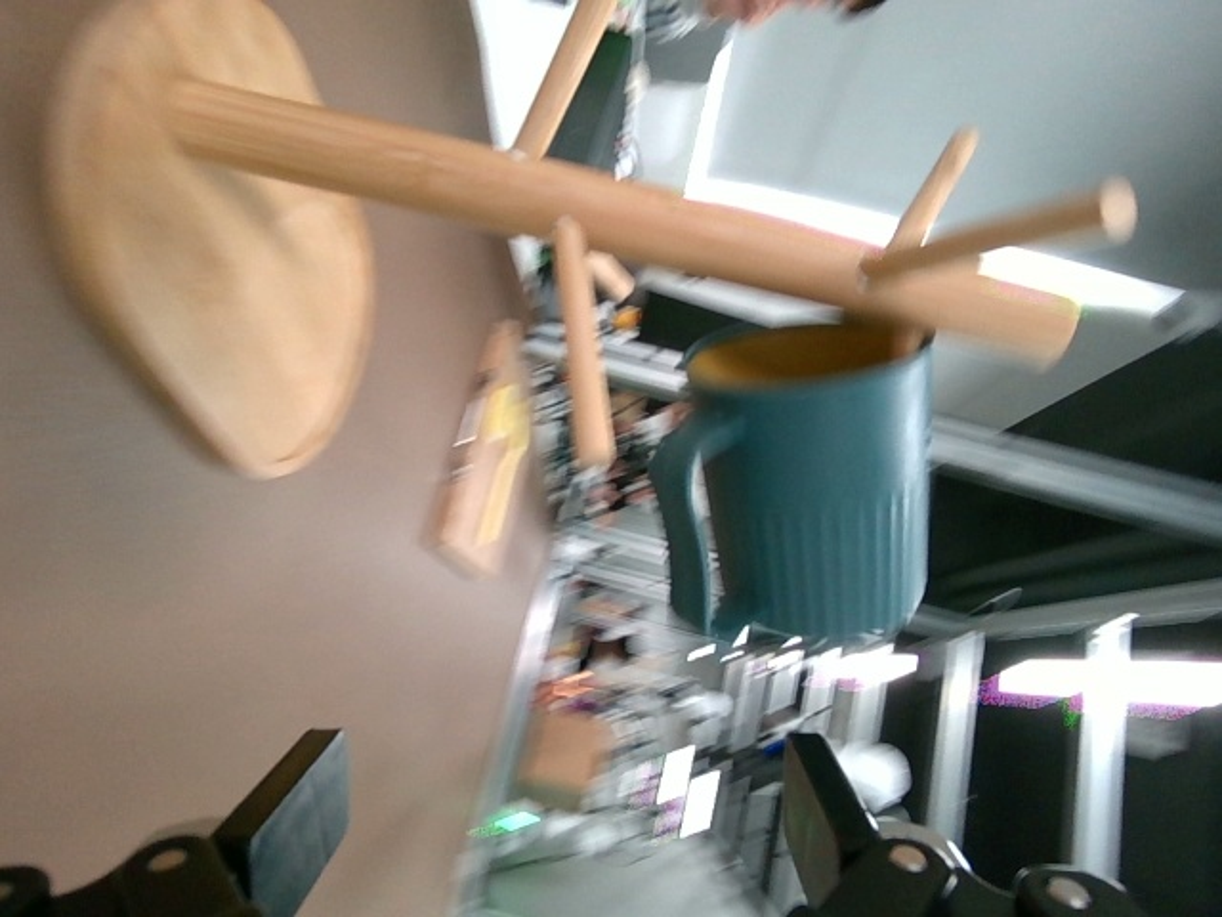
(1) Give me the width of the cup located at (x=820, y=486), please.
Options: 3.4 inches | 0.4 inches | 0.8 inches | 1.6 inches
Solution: 3.4 inches
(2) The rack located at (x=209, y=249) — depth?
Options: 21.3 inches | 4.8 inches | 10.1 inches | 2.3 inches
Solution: 10.1 inches
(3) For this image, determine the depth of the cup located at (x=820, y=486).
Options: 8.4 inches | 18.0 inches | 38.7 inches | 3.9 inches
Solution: 8.4 inches
